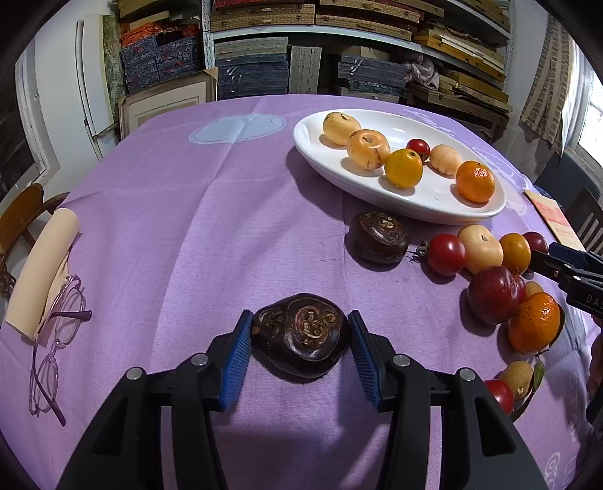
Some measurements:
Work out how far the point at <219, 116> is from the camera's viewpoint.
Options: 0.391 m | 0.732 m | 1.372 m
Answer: 0.391 m
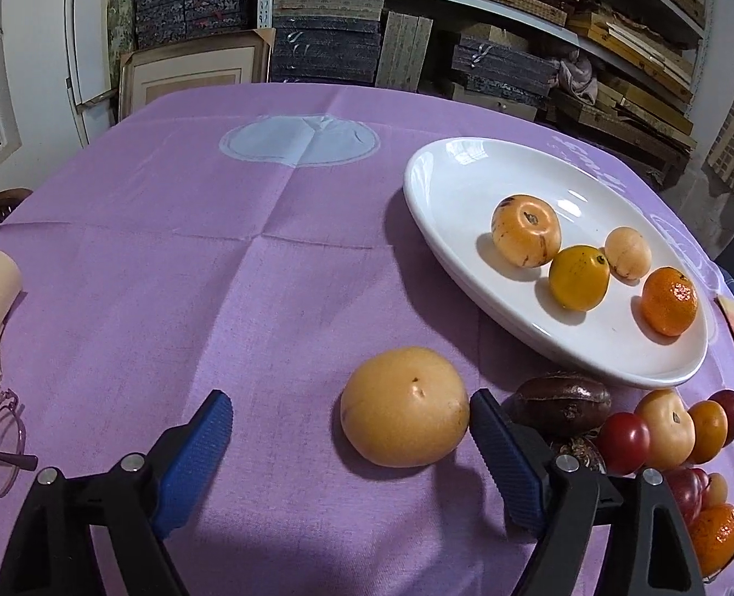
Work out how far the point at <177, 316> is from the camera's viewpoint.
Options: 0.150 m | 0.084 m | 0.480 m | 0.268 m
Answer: 0.150 m
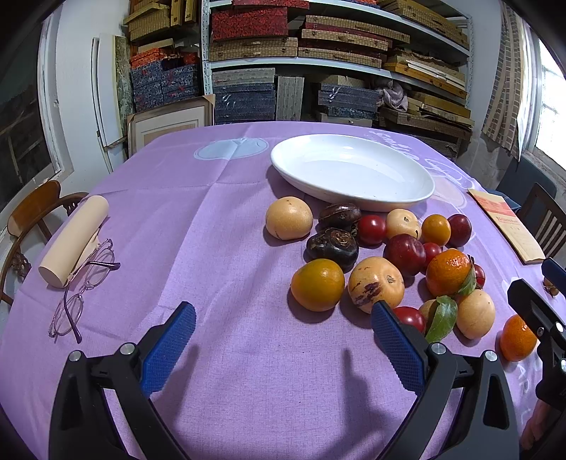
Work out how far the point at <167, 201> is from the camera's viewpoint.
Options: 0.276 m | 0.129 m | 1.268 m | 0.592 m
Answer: 0.276 m
